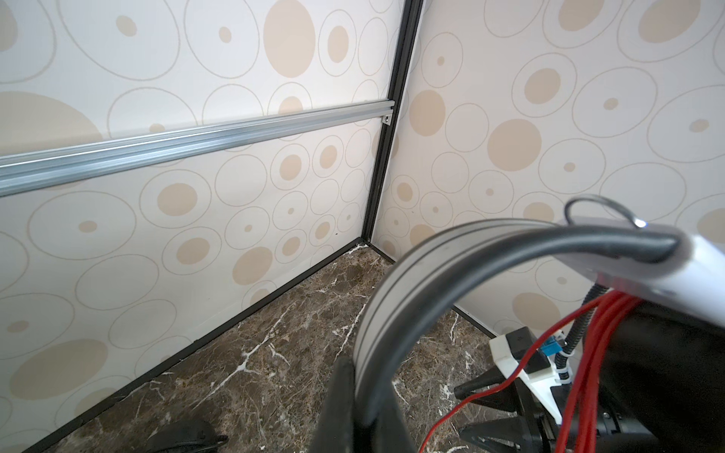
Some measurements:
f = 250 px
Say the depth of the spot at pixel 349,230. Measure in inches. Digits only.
34.9
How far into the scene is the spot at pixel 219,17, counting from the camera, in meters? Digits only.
0.347
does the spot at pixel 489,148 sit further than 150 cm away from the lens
No.
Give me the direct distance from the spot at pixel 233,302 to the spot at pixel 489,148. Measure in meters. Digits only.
0.712
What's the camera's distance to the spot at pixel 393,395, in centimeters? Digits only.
6.6
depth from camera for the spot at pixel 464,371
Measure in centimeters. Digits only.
60.4
